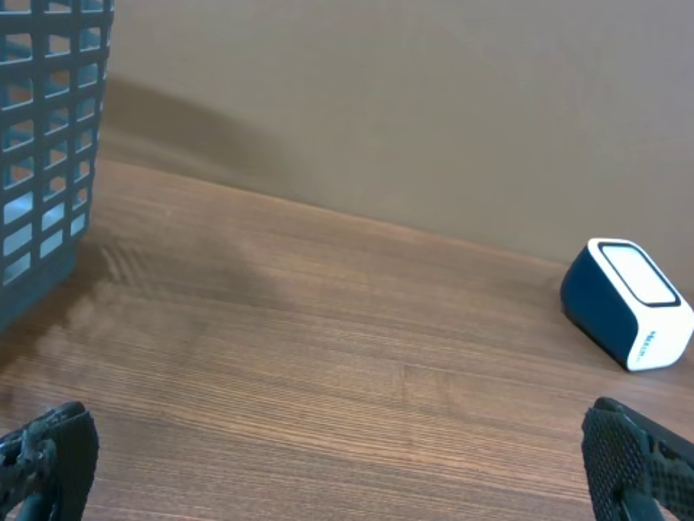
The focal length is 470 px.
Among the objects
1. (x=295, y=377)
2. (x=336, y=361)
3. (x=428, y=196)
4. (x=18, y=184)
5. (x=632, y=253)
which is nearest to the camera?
(x=18, y=184)

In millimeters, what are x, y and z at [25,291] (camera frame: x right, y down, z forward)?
(-228, 22, 327)

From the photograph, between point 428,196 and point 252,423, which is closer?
point 252,423

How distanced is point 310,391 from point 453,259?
31.0 cm

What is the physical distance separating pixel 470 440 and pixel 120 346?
0.853 ft

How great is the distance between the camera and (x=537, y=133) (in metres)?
0.578

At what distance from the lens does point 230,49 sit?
0.541 m

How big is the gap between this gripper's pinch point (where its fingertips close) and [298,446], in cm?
22.1

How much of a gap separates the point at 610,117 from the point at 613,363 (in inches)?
11.66

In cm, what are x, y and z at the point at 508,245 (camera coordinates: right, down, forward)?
(22.4, -2.1, 65.6)

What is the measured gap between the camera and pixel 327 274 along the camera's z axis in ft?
1.598

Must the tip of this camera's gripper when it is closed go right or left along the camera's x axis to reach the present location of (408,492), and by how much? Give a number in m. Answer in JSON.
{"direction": "right", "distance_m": 0.040}

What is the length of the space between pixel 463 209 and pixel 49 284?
480mm

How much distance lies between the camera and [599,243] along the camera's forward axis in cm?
49.7

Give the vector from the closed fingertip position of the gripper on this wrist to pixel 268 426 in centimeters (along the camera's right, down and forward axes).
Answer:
(-4.9, 7.4, 21.0)

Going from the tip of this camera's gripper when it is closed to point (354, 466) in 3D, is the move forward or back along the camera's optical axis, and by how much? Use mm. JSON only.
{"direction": "forward", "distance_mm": 200}

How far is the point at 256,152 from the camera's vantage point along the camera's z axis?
602 mm

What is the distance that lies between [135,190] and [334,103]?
0.258 metres

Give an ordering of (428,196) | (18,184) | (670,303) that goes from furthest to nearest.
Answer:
(428,196) > (670,303) > (18,184)

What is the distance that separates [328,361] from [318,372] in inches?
0.66

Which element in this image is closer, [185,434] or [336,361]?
[185,434]

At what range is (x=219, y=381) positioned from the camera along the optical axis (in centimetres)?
32.8

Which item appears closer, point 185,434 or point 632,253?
point 185,434

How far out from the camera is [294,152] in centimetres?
60.0

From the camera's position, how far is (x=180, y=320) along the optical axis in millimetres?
372

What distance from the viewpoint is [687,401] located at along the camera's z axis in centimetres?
44.3

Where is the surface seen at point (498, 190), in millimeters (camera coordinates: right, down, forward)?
(198, -92, 616)
